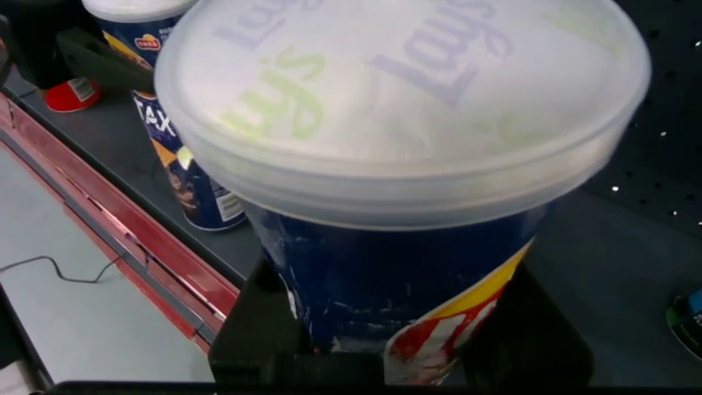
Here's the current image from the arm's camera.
**Determine whether the surface at 114,281 or the surface at 23,206 is closer to the camera.**
surface at 114,281

**Determine whether the surface at 89,256 or the surface at 642,19 is closer to the camera.**
surface at 642,19

**Determine whether the surface at 634,195 or the surface at 698,90 is closer to the camera.**
surface at 698,90

**How far into the scene is the surface at 697,173, counting from the camera? Give it in centimetres. Just the number.**
29.7

**How long would a straight line from the surface at 698,90 to the surface at 697,173 be? Give it in centimetres. Just the number.**
7.4

